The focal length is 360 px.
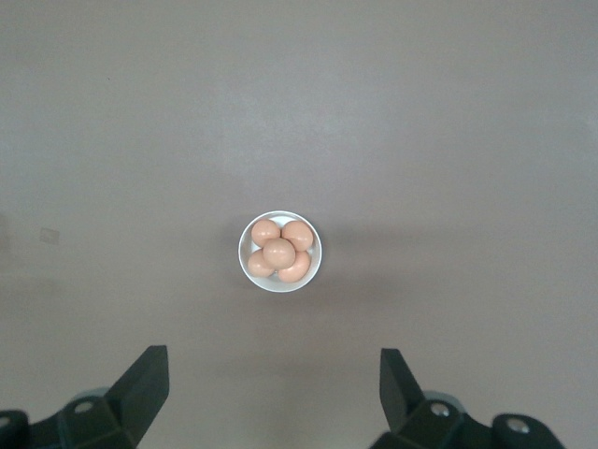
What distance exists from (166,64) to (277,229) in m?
0.291

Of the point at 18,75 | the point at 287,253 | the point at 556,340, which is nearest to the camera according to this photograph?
the point at 287,253

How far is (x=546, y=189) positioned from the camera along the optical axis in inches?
21.34

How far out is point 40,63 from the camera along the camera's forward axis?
0.527 meters

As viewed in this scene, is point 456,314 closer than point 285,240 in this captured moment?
No

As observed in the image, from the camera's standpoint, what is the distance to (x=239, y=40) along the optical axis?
1.698 feet

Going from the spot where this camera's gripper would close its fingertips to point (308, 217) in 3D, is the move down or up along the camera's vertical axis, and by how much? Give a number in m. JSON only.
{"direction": "up", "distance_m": 0.073}

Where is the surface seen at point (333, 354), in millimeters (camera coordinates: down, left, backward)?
(210, -52, -587)

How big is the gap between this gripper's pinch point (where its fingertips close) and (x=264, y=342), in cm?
44.5

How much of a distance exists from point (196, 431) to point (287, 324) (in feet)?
0.823

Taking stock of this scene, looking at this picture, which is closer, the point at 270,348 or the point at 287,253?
the point at 287,253

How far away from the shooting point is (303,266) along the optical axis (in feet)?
1.712

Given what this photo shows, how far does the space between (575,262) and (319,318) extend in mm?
409

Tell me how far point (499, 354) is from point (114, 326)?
0.627 meters

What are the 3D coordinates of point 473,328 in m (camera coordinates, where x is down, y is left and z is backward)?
(0.165, -0.276, -0.576)

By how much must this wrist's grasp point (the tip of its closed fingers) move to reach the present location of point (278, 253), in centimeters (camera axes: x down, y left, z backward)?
(-2.2, 1.9, -32.1)

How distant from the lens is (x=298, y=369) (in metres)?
0.592

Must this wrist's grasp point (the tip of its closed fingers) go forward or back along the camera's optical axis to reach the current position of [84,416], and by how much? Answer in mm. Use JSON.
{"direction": "back", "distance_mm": 62}

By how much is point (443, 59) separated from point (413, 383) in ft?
1.707

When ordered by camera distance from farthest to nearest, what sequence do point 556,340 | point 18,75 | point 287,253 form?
point 556,340 > point 18,75 > point 287,253

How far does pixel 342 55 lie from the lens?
1.701 ft

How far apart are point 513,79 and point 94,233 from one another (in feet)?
2.203

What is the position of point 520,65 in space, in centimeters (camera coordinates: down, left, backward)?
(-23.1, -31.7, -51.7)

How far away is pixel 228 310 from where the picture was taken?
579 millimetres

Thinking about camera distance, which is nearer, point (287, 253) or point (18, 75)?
point (287, 253)

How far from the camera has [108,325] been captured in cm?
58.5

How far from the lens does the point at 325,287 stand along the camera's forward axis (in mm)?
570
